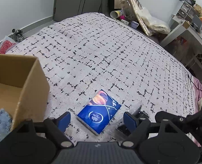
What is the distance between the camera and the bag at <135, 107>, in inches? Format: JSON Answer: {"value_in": 7.7}
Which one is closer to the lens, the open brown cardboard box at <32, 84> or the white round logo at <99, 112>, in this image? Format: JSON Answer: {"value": "open brown cardboard box"}
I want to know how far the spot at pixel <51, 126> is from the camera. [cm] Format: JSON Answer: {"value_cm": 7.7}
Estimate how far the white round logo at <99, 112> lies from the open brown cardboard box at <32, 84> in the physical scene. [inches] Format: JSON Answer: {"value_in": 4.6}
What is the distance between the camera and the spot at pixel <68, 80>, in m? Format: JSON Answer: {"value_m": 0.222}
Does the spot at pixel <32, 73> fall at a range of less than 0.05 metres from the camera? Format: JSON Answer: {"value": false}
